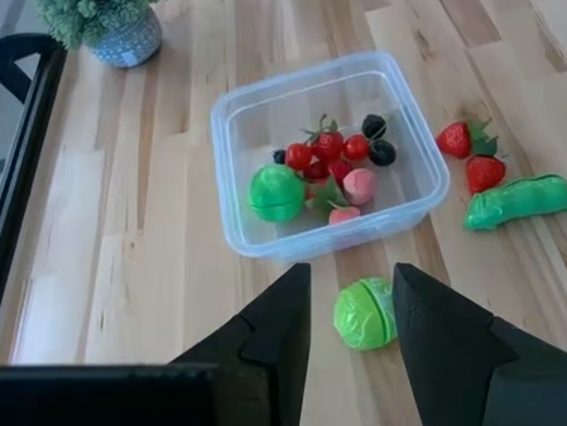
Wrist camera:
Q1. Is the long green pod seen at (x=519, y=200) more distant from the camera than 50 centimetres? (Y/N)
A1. N

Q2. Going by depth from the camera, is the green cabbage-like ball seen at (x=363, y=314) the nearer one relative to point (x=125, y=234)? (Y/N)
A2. Y

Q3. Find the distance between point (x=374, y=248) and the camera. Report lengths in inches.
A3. Somewhere near 13.6 inches.

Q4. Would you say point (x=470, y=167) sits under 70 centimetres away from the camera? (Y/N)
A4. Y

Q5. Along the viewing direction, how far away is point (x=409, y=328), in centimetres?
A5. Roughly 8.8 centimetres.

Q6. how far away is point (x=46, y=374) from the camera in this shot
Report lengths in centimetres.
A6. It's about 3.7 centimetres away.

